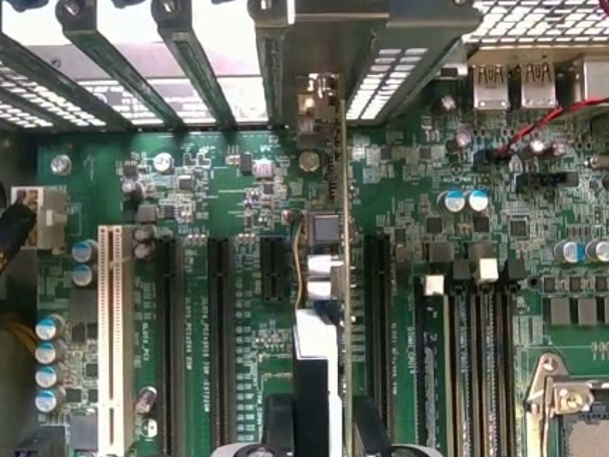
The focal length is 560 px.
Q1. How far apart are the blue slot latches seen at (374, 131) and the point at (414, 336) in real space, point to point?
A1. I can't see the blue slot latches here.

Q2. is the point at (149, 283) further away than 100 millimetres from cam
Yes or no?
A2. Yes

